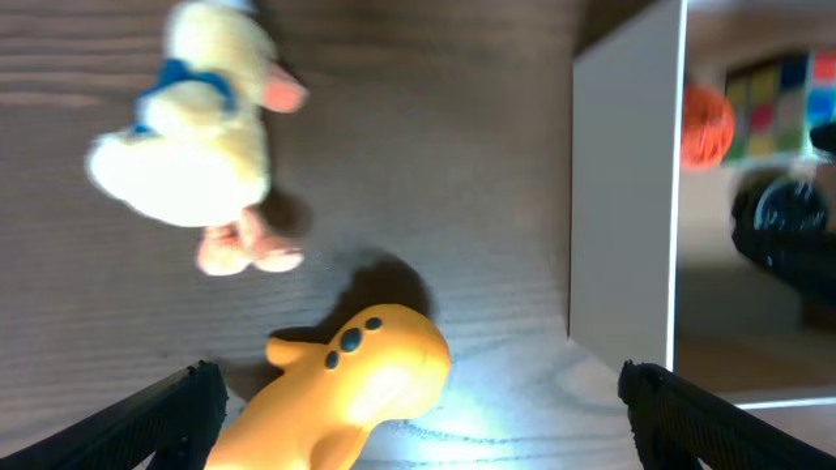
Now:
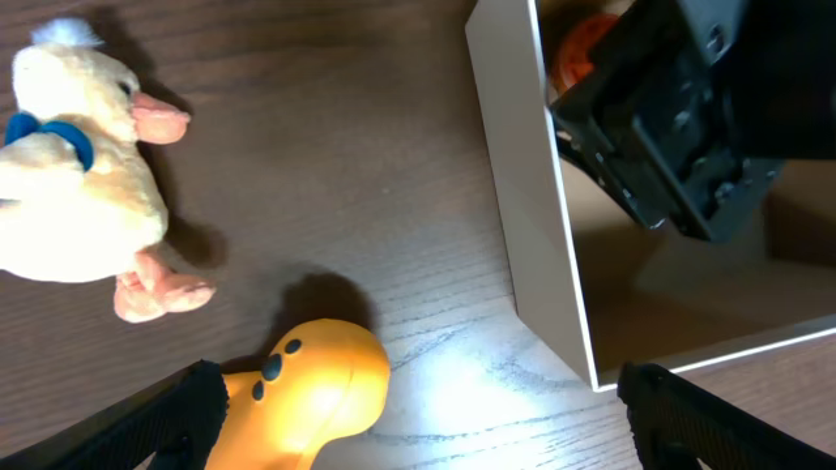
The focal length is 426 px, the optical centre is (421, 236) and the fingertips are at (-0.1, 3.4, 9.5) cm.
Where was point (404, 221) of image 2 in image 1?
[477, 227]
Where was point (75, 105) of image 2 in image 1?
[223, 61]
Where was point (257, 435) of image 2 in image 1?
[320, 403]
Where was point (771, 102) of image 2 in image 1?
out of view
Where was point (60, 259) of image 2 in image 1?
[180, 199]
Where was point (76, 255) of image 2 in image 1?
[192, 199]
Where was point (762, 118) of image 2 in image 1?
out of view
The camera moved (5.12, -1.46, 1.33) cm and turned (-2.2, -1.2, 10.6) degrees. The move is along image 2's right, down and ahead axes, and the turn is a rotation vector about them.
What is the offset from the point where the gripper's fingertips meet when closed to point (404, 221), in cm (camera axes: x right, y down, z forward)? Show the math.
Same point in image 1: (477, 227)
Lens distortion: small
Without the rotation = (477, 227) rotated by (2.2, 1.2, -10.6) degrees = (482, 200)
Parallax in x = 482 − 404 = 78 px
Pixels from centre = 482 − 421 = 61 px
Depth = (focal length × move right − pixels from centre × move ahead) ÷ parallax = (426 × 5.12 − 61 × 1.33) ÷ 78 = (2181.12 − 81.13) ÷ 78 = 2099.99 ÷ 78 = 26.9 cm
Right of the camera = (x − centre x) × depth ÷ focal length = (404 − 421) × 26.9 ÷ 426 = -1.1 cm
Down from the camera = (y − centre y) × depth ÷ focal length = (221 − 236) × 26.9 ÷ 426 = -0.9 cm
Offset = (right, down, depth) − fingertips = (-1.1, -0.9, 26.9) − (-0.1, 3.4, 9.5) = (-1.0, -4.3, 17.4) cm
Would closing now pinch that exact spot? no
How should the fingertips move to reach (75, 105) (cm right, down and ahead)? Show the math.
Same point in image 1: (223, 61)
Lens distortion: small
Without the rotation = (223, 61) rotated by (2.2, 1.2, -10.6) degrees = (201, 83)
Parallax in x = 201 − 75 = 126 px
Pixels from centre = 201 − 421 = -220 px
Depth = (focal length × move right − pixels from centre × move ahead) ÷ parallax = (426 × 5.12 − (-220) × 1.33) ÷ 126 = (2181.12 − (-292.6)) ÷ 126 = 2473.72 ÷ 126 = 19.6 cm
Right of the camera ≈ -16.2 cm
Down from the camera ≈ -6.1 cm
Offset = (right, down, depth) − fingertips = (-16.2, -6.1, 19.6) − (-0.1, 3.4, 9.5) = (-16.1, -9.5, 10.1) cm
Would closing now pinch that exact spot? no
